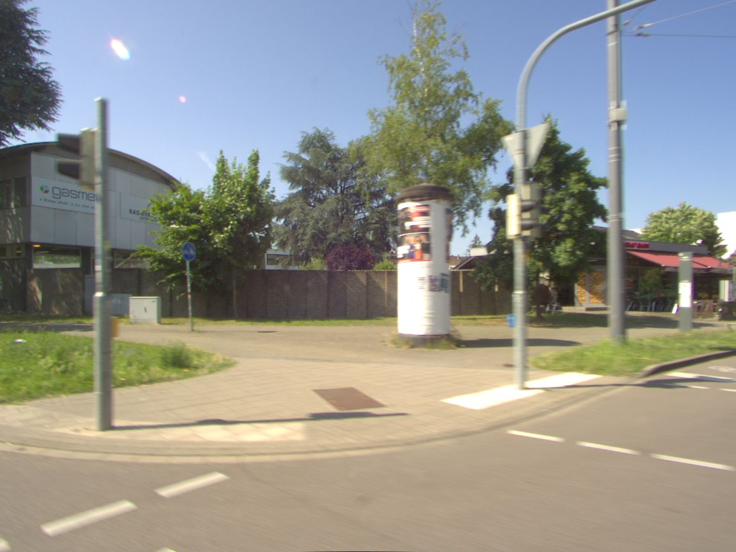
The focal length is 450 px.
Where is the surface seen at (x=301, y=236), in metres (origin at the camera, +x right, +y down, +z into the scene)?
(-6.74, -3.84, 45.15)

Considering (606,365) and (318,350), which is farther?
(318,350)

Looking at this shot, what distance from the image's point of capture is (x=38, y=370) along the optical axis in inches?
260

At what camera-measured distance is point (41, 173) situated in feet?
79.7

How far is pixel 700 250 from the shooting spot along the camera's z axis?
29861 mm

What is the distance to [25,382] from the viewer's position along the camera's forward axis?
6.13m

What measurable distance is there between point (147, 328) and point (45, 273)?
43.4 feet

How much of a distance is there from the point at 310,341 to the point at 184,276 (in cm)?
989

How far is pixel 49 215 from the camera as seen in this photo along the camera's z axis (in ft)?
80.7

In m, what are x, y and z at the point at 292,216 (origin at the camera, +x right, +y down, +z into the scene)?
(-7.48, -5.59, 44.48)

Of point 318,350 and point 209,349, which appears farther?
point 318,350

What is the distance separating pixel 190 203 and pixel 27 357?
525 inches

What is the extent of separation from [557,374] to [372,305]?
15016 millimetres

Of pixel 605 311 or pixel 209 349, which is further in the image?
pixel 605 311

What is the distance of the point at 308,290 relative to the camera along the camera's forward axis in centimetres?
2282

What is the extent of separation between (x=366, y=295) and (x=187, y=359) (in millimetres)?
15300

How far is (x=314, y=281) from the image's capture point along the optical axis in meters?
22.8

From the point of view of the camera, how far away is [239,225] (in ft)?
63.0

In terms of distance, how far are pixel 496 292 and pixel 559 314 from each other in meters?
3.41

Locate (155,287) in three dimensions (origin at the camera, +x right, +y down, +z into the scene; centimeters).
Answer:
(-1101, 59, 2309)

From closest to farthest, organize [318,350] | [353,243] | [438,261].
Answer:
[318,350] → [438,261] → [353,243]

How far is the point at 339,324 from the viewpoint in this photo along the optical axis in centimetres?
1807

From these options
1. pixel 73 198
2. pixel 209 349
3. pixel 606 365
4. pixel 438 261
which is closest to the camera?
pixel 606 365
